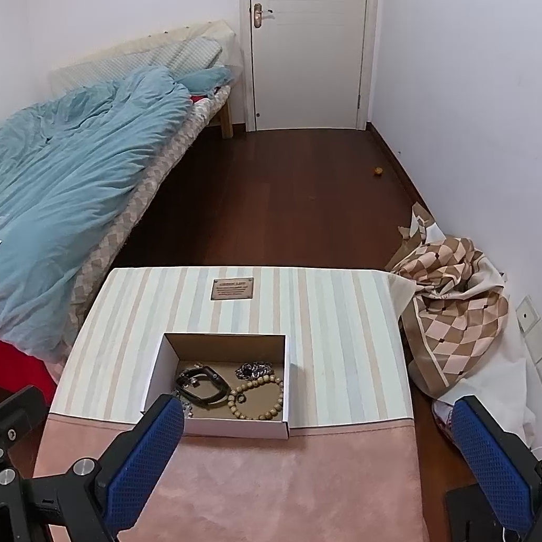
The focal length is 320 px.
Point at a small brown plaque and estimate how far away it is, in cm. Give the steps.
Pixel: (227, 288)
Edges: (212, 290), (253, 288)
Size in pixels = sqrt((253 - 212)^2 + (290 - 288)^2) = 41 px
True size ≈ 7.4 cm
Distance = focal length * true size / size in pixels = 320 * 7.4 / 41 = 57.8 cm
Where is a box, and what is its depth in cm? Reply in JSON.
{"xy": [181, 350], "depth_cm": 43.5}
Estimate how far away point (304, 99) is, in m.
2.040
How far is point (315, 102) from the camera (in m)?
2.068
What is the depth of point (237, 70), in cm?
169.4
